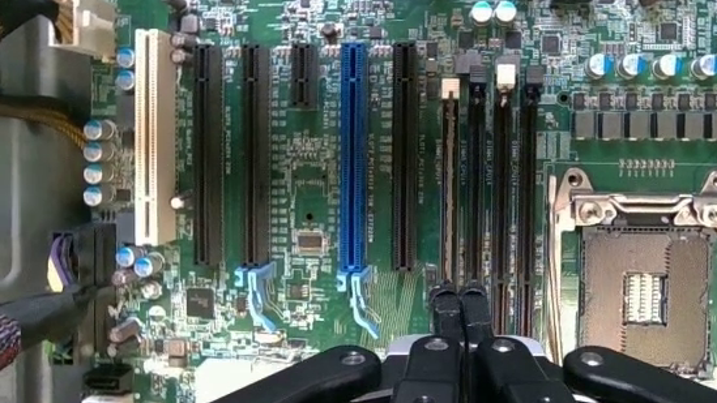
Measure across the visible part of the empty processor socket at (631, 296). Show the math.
Real span ~ 4.7 cm
Endpoints: (582, 295), (705, 299)
Span in pixels = sqrt((705 - 582)**2 + (299 - 295)**2) = 123 px
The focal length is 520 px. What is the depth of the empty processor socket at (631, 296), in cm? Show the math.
Distance from the camera = focal length * real span / span in pixels = 520 * 4.7 / 123 = 19.9 cm
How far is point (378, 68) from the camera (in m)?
0.210
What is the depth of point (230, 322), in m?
0.216
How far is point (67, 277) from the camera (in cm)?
17.9
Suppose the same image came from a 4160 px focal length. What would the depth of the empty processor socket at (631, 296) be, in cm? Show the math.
Distance from the camera = focal length * real span / span in pixels = 4160 * 4.7 / 123 = 159.0 cm
